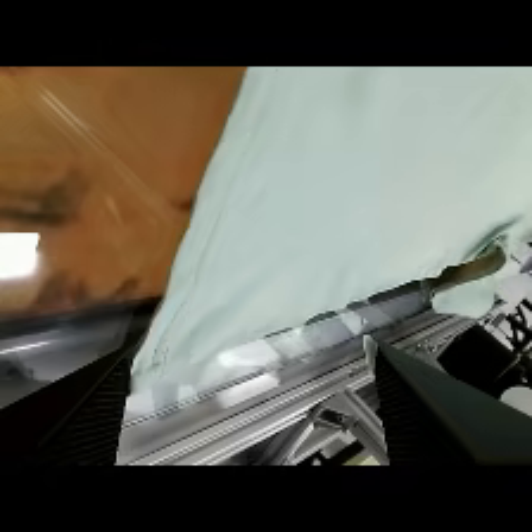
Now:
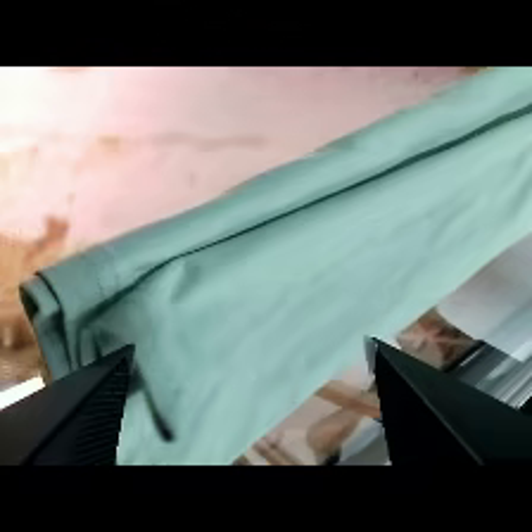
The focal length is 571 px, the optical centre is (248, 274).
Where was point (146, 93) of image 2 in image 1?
out of view
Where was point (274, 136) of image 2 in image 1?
out of view
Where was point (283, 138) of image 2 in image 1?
out of view
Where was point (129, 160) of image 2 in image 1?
out of view
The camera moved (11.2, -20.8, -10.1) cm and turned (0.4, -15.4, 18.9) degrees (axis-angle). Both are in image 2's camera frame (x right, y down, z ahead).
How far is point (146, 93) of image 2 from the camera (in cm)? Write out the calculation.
Same point in image 1: out of view, so can't triangulate
Estimated depth ≈ 19.4 cm
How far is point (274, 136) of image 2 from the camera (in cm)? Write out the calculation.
Same point in image 1: out of view, so can't triangulate
Estimated depth ≈ 24.2 cm
